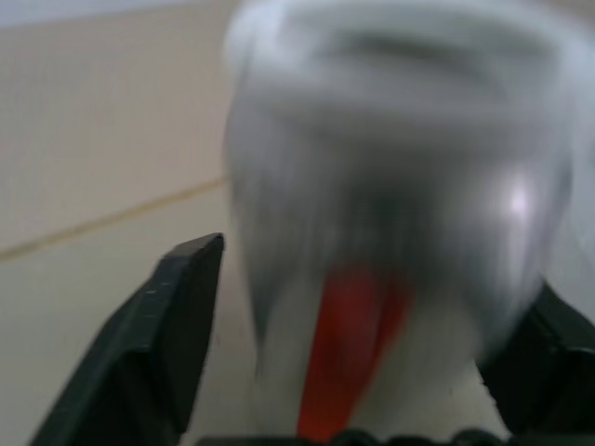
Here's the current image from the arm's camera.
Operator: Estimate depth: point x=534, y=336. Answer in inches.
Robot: 2.7 in
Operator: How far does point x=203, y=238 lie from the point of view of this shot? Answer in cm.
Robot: 9.7 cm
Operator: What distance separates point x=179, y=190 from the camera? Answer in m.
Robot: 0.184 m
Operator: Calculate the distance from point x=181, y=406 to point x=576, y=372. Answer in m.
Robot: 0.071 m
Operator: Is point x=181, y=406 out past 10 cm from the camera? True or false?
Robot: False
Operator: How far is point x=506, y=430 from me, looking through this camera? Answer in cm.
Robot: 7.7 cm
